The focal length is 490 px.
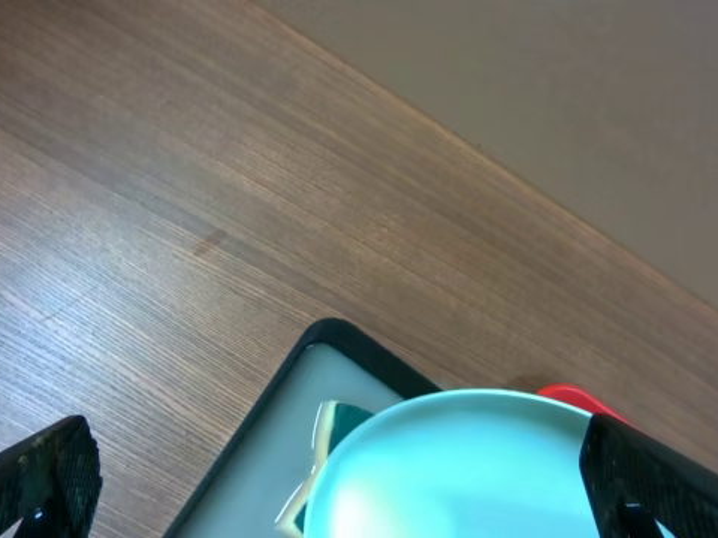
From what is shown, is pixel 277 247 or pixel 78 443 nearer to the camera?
pixel 78 443

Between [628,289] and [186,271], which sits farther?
[628,289]

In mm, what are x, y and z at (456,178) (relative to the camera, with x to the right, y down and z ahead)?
(100, -93, 504)

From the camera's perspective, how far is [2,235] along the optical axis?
13.09 inches

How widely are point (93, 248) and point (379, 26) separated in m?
0.334

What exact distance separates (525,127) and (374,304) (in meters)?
0.240

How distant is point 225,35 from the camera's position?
1.582ft

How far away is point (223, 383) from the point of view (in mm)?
342

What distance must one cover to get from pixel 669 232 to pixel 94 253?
53.4 centimetres

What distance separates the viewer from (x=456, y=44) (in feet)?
1.482

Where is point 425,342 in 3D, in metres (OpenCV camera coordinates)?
(0.055, 0.062, 0.411)

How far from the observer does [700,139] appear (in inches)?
16.45

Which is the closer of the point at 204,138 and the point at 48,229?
the point at 48,229

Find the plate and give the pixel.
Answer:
(461, 471)

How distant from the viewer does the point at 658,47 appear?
1.243 feet

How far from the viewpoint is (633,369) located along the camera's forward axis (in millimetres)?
476

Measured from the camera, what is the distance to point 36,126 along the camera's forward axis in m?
0.375

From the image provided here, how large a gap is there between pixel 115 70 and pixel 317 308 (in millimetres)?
279
